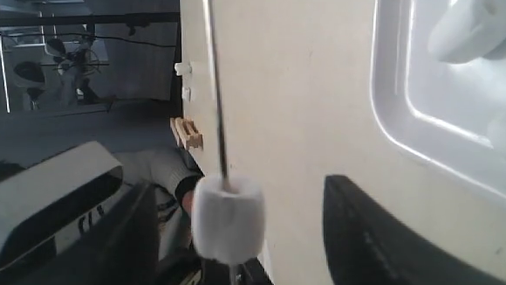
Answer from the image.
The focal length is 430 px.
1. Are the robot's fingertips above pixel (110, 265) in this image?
Yes.
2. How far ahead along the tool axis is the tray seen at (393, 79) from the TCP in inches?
4.2 inches forward.
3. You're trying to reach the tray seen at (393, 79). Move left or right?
Right, as far as I can tell.
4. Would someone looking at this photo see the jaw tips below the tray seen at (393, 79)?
Yes.
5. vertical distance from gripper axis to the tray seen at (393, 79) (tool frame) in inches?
Move 0.2 inches up.
